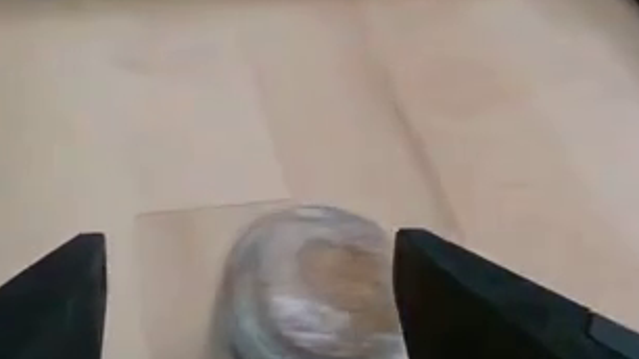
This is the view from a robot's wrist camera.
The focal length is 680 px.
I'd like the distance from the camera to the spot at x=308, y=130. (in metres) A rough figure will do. 0.22 m
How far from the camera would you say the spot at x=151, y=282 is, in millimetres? 177 mm
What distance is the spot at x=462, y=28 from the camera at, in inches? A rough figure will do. 11 in
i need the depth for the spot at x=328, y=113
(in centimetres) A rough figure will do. 23 cm
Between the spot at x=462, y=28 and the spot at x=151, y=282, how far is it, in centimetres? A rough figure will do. 16 cm
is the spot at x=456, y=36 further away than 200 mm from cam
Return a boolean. true
